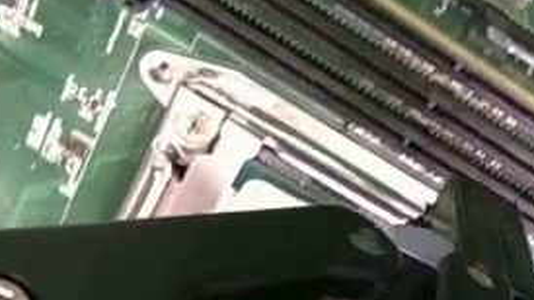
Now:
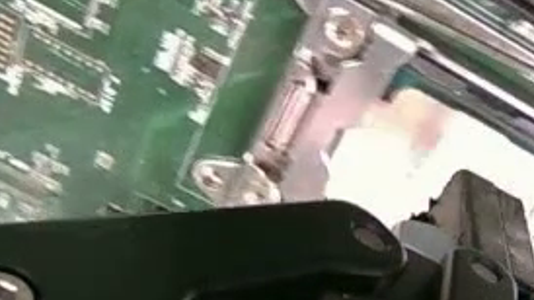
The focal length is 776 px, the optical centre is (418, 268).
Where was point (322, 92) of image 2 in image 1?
[178, 178]
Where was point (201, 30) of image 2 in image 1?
[68, 114]
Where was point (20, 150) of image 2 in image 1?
out of view
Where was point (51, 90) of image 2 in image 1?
out of view
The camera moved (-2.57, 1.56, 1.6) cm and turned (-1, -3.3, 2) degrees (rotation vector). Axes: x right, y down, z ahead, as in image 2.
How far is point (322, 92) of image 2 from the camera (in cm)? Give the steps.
In image 1: (178, 178)
Lens distortion: small
With the camera's turn undone = (178, 178) rotated by (1, 3.3, -2) degrees = (223, 173)
Shift in x = 223 − 322 = -99 px
Pixels from centre = 223 − 418 = -195 px
Depth = (focal length × move right − pixels from centre × move ahead) ÷ shift = (776 × (-2.57) − (-195) × 1.6) ÷ (-99) = (-1994.32 − (-312)) ÷ (-99) = -1682.32 ÷ (-99) = 17.0 cm
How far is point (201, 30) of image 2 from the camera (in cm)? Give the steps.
In image 1: (68, 114)
Lens distortion: small
With the camera's turn undone = (68, 114) rotated by (1, 3.3, -2) degrees = (114, 115)
Shift in x = 114 − 201 = -87 px
Pixels from centre = 114 − 418 = -304 px
Depth = (focal length × move right − pixels from centre × move ahead) ÷ shift = (776 × (-2.57) − (-304) × 1.6) ÷ (-87) = (-1994.32 − (-486.4)) ÷ (-87) = -1507.92 ÷ (-87) = 17.3 cm
